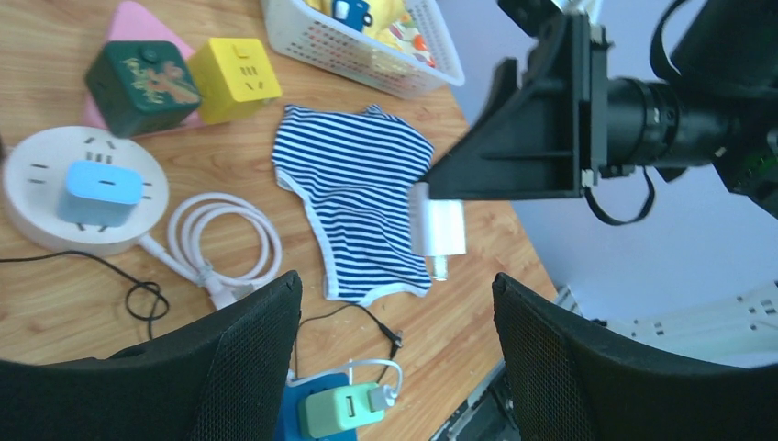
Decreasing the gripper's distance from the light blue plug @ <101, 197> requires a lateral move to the left.
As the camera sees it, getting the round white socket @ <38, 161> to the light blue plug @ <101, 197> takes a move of 60 mm to the right, 27 mm down and 20 mm back.
